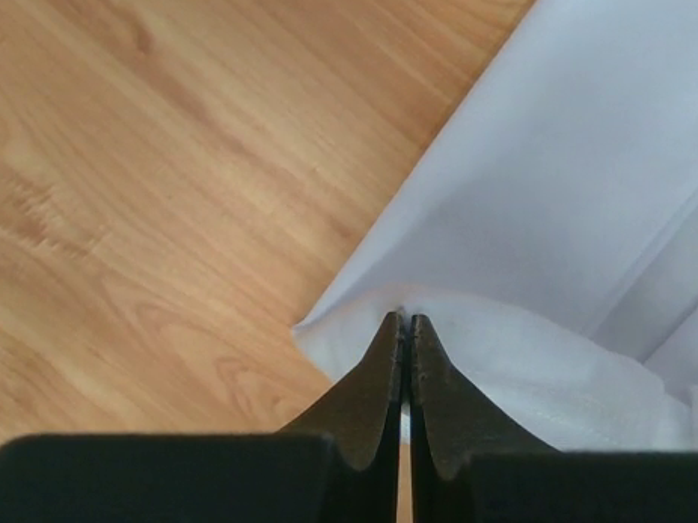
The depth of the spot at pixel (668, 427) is 24 cm.
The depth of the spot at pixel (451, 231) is 25 cm.
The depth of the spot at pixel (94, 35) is 25 cm.
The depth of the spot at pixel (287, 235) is 26 cm.
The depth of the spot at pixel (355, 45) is 24 cm.
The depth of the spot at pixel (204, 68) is 25 cm.
